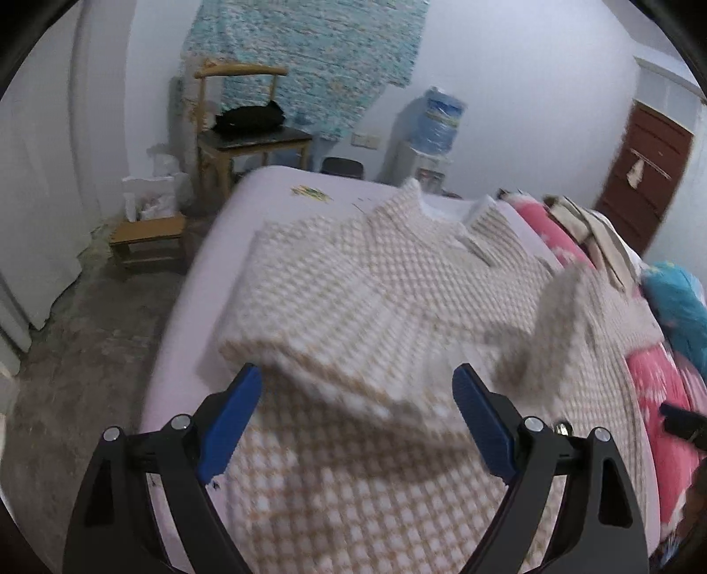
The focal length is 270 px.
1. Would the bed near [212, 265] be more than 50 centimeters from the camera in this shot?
No.
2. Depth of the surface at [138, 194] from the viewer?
86.4 centimeters.
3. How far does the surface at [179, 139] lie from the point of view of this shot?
113.2 centimeters.
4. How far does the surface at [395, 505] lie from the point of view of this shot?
12.9 centimeters.
